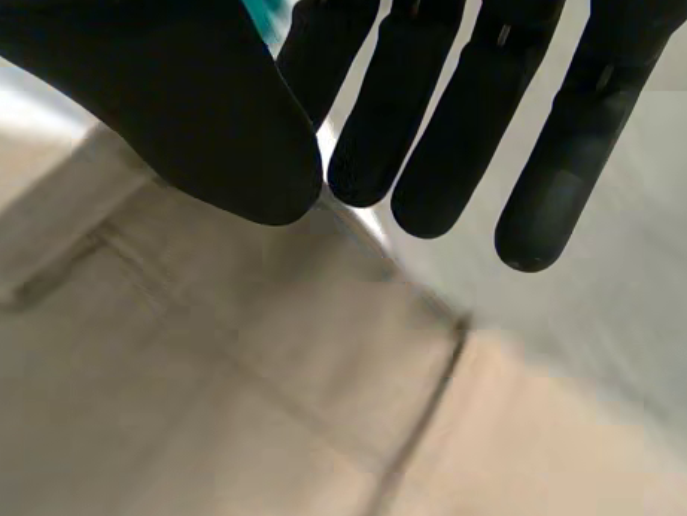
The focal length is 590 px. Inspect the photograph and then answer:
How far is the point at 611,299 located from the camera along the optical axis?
0.601 meters

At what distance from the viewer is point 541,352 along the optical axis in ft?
2.050

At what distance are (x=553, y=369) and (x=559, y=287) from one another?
8.8 centimetres

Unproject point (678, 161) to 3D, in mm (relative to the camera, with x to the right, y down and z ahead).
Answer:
(347, -100, 598)

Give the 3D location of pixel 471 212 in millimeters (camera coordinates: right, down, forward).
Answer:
(156, -55, 714)

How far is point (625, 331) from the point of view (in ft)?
1.921

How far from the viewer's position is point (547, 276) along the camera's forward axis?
0.643 m

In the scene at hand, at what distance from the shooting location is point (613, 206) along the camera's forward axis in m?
0.624

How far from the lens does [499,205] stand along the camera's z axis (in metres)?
0.696

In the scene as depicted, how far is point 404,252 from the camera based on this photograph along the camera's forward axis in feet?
2.475

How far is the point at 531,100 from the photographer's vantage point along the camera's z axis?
2.320 feet

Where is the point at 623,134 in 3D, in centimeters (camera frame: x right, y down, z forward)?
(30.8, -13.5, 63.7)

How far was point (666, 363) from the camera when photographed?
0.558 meters
